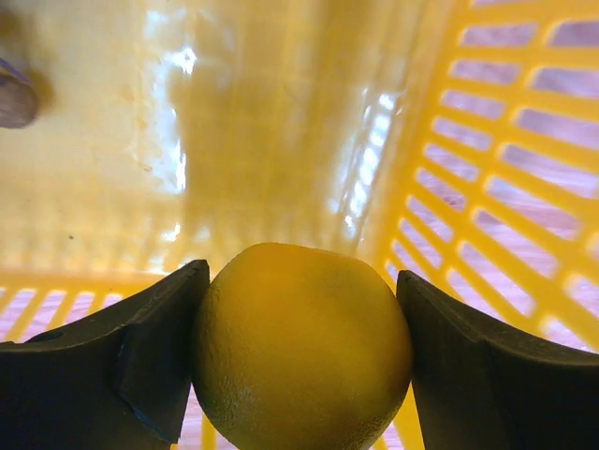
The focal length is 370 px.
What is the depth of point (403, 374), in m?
0.11
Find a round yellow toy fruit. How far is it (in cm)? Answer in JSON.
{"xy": [304, 347], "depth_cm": 9.7}
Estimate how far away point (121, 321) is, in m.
0.09
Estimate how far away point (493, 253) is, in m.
0.14
